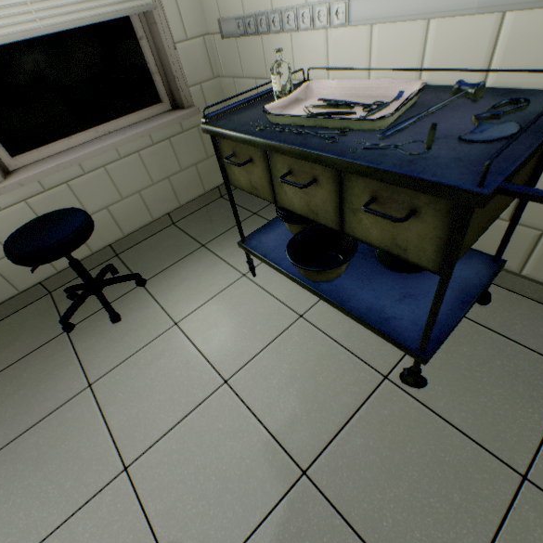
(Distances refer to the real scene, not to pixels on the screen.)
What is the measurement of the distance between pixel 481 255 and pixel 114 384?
71.3 inches

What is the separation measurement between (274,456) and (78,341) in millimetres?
1309

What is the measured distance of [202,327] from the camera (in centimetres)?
163

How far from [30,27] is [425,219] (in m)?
2.06

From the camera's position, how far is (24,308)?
201 centimetres

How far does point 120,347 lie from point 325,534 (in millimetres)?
1287

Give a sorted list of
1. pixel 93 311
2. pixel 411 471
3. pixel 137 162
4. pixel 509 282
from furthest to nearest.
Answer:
pixel 137 162
pixel 93 311
pixel 509 282
pixel 411 471

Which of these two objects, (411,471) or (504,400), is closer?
(411,471)

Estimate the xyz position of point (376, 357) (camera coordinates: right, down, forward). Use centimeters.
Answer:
(47, 39, 133)

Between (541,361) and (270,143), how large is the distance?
4.48 ft

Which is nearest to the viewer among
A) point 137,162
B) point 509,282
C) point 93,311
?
point 509,282

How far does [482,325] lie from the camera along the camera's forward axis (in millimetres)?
1355

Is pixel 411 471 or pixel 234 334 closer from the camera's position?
pixel 411 471

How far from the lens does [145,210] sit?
2.30 metres

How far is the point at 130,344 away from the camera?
162 centimetres

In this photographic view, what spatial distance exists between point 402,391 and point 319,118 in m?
1.08

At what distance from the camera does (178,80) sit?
2039mm

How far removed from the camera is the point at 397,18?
1.18 metres

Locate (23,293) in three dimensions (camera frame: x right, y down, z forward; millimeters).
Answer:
(-1654, 151, 1975)

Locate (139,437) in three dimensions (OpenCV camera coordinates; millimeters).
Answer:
(-560, 706, 1243)

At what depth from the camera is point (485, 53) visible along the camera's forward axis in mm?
1076

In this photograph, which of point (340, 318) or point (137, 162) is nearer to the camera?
point (340, 318)

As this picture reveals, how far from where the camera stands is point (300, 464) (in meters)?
1.07
